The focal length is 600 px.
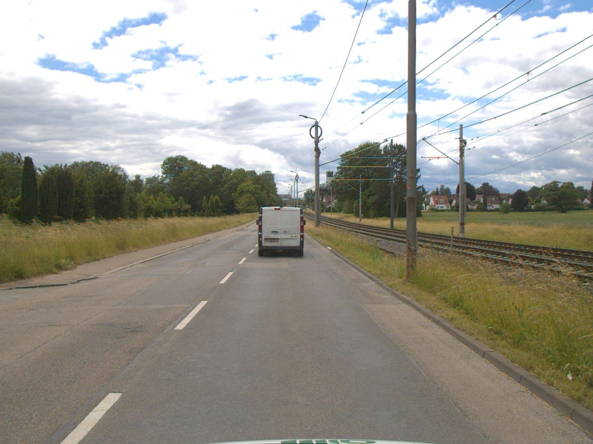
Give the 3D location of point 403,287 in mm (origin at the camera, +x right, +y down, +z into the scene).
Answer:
(2176, 1271, 12188)

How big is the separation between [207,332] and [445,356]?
3253mm

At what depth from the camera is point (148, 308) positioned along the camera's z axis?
10493 millimetres

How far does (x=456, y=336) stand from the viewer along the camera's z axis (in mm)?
7878

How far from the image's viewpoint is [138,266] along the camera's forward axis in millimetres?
20560

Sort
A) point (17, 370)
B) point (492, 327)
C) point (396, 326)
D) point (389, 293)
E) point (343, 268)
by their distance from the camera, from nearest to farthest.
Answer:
point (17, 370) → point (492, 327) → point (396, 326) → point (389, 293) → point (343, 268)

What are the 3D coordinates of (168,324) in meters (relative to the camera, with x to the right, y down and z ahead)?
(-1.84, 1.42, 8.64)

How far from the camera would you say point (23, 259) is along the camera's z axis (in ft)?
54.8

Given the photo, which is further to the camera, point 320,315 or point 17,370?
point 320,315

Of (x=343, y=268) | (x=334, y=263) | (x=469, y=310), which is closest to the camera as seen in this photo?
(x=469, y=310)

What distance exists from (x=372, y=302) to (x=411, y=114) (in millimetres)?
4282

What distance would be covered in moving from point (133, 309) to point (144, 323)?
5.41ft

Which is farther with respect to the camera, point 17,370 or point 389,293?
point 389,293

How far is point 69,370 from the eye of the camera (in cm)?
611

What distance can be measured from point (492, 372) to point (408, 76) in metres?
8.27

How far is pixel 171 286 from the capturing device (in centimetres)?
1404

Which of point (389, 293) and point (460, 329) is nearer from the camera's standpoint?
point (460, 329)

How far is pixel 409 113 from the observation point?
13.0 meters

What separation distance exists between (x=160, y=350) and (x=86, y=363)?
942 millimetres

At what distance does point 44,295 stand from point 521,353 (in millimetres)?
10596

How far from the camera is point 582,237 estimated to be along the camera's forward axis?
105 ft

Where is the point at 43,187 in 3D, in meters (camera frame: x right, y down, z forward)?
(-16.29, -2.10, 38.54)

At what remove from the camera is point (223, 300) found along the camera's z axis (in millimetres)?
11356
